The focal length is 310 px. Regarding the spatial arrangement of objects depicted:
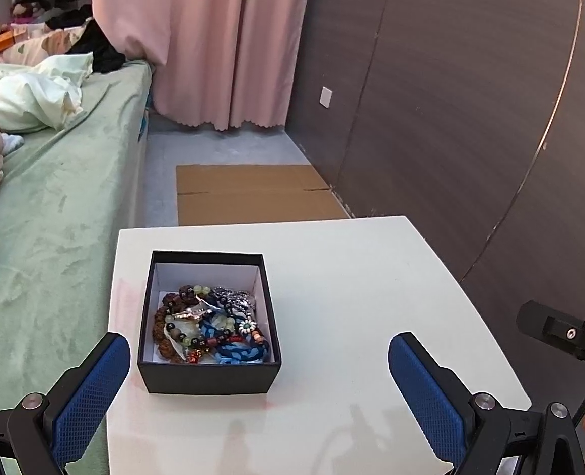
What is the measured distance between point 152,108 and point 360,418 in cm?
174.5

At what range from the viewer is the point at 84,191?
15.92 inches

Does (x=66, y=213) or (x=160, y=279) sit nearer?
(x=160, y=279)

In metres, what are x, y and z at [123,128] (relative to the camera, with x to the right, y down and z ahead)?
(-0.388, -0.261, 0.612)

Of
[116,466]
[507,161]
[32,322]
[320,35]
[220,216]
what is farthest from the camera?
[320,35]

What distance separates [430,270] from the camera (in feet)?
1.365

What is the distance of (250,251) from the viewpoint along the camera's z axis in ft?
1.237

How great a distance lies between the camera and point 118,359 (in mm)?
86

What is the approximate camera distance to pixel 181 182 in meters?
1.255

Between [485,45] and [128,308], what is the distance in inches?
37.10

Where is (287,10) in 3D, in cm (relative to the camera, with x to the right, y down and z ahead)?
(1.2, -116.7, 128.5)

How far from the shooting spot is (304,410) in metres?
0.240

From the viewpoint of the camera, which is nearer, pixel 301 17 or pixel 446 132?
pixel 446 132

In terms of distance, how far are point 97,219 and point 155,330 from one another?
22.4 cm

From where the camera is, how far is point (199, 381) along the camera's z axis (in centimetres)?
20.9

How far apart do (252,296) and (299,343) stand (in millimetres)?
69

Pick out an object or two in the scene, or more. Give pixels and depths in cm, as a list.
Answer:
- dark panelled wall (481, 95): 64.0 cm
- black open box (208, 372): 20.1 cm
- white table (346, 297): 35.3 cm
- green cover (18, 246): 28.5 cm

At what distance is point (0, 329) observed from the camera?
20.0cm
